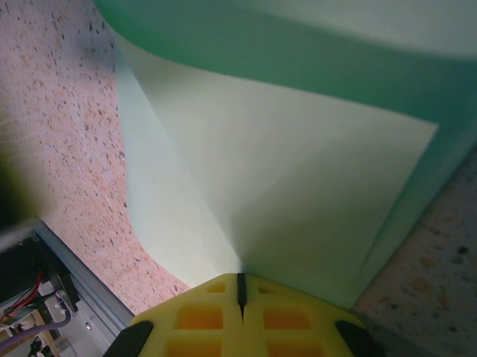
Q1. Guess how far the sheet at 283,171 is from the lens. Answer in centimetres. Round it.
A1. 7 cm

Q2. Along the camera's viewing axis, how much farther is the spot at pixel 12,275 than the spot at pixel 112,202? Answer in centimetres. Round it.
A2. 19 cm

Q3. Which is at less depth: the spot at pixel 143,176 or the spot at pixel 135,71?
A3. The spot at pixel 135,71

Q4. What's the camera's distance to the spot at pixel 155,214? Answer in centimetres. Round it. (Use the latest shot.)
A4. 12 cm

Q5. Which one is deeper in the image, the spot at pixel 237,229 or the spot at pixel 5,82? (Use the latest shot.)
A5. The spot at pixel 5,82

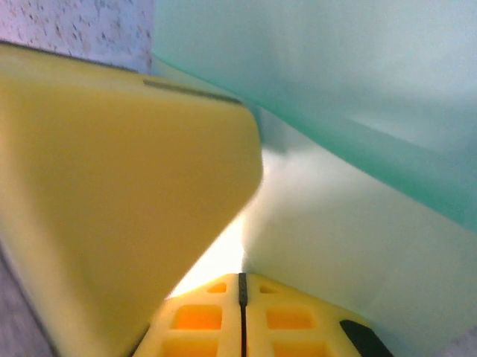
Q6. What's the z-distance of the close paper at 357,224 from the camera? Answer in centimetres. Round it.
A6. 6 cm

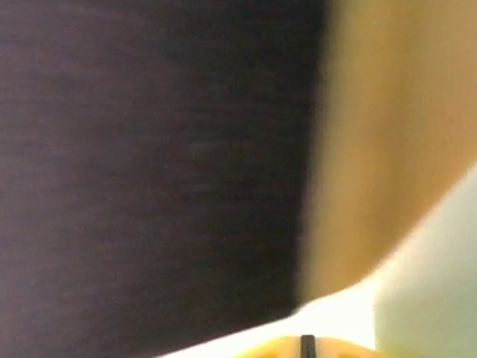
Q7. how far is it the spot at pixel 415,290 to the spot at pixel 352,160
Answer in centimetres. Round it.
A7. 7 cm

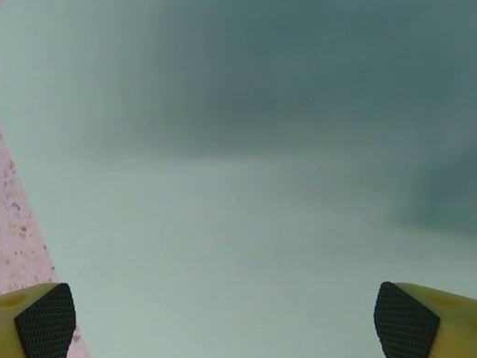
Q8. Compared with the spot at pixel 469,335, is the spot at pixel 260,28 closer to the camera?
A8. No

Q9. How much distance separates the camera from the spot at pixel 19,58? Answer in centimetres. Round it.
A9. 14 cm

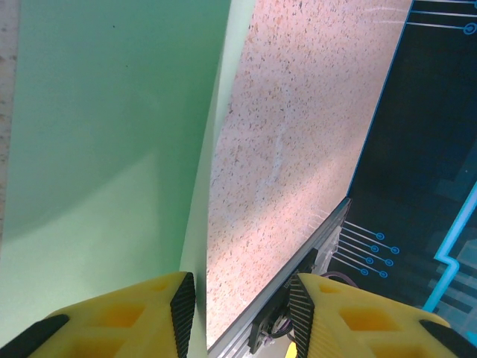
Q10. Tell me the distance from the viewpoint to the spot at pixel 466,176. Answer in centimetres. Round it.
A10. 53 cm

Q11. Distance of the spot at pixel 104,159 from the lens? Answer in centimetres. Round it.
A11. 11 cm

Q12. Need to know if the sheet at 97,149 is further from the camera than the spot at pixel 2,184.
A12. Yes

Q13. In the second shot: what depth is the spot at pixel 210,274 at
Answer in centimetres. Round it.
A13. 11 cm

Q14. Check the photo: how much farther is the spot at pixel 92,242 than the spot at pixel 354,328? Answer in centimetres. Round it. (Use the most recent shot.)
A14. 5 cm

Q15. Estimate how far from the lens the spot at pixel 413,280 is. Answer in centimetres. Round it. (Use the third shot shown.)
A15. 10 cm

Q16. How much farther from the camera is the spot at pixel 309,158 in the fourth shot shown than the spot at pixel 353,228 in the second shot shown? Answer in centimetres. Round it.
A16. 5 cm

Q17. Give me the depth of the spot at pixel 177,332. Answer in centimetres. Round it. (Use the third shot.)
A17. 4 cm

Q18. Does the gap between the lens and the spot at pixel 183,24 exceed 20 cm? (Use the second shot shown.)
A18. No

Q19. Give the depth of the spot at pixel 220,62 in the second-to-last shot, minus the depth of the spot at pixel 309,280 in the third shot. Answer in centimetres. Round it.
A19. 8 cm

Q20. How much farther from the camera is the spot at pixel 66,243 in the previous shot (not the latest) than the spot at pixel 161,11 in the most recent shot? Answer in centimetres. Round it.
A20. 5 cm

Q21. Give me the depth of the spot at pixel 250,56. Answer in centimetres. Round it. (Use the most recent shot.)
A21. 16 cm

